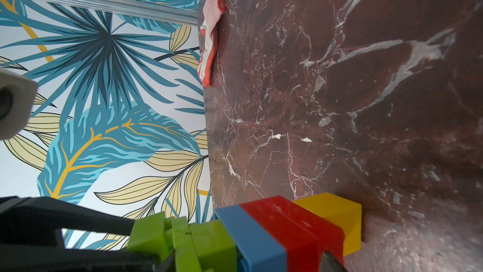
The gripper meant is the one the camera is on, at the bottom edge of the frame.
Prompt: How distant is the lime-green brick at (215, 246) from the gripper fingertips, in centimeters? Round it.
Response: approximately 2 cm

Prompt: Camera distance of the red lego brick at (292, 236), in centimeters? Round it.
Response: approximately 10 cm

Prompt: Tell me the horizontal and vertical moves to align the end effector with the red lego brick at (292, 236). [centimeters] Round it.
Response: right by 2 cm, then up by 1 cm

